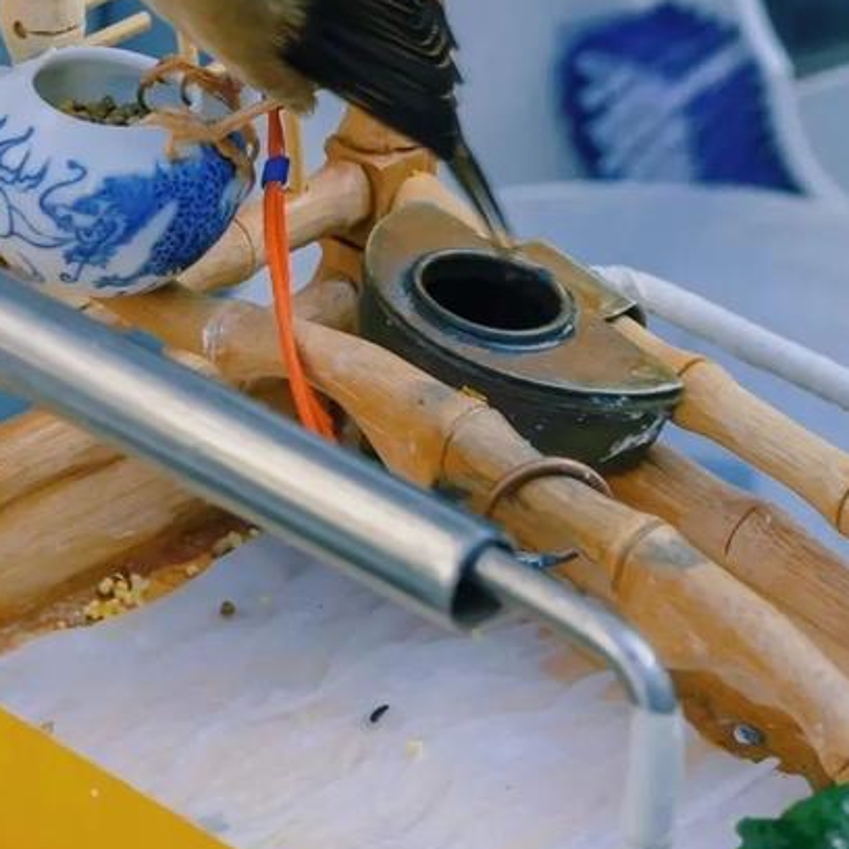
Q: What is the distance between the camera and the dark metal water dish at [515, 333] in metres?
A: 0.765 metres
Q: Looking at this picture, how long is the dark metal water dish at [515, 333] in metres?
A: 0.065 metres
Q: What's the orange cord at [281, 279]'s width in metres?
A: 0.003 metres
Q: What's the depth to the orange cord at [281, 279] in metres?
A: 0.700 metres
